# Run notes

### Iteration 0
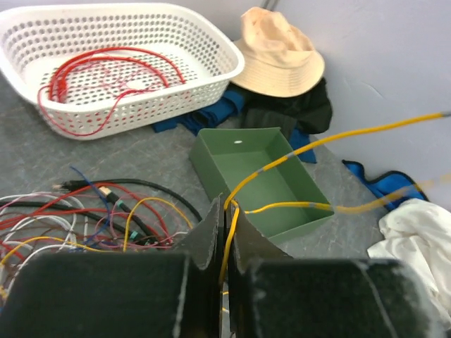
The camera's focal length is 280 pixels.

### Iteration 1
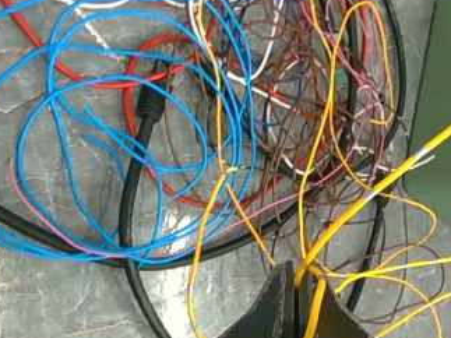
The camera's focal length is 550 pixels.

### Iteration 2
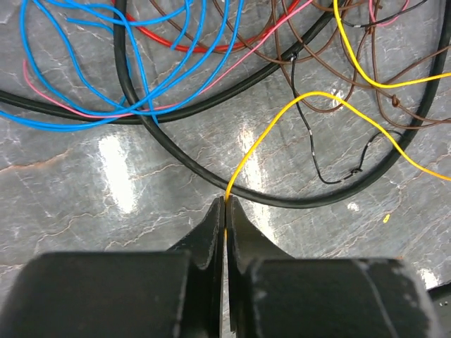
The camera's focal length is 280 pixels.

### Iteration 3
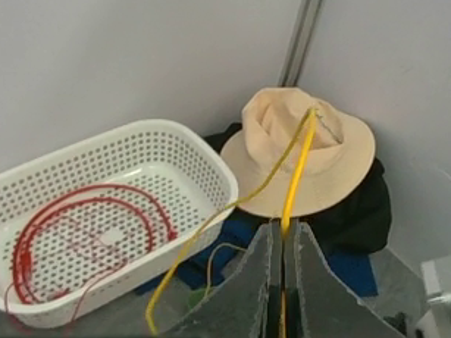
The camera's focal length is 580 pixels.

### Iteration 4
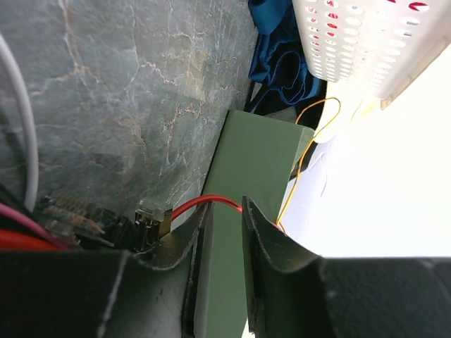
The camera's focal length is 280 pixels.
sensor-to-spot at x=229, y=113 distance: 8.6 inches
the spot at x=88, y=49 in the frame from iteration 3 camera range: 31.5 inches
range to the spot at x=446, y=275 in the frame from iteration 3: 13.6 inches
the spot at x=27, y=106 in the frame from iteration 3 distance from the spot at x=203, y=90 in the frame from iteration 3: 12.0 inches
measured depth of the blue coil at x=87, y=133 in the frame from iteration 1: 11.0 inches
